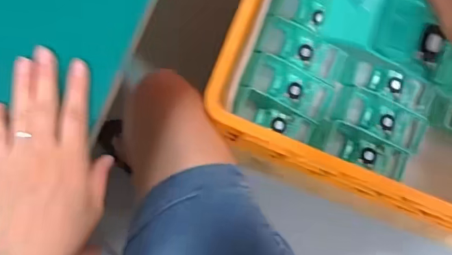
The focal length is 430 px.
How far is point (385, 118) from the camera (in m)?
0.872
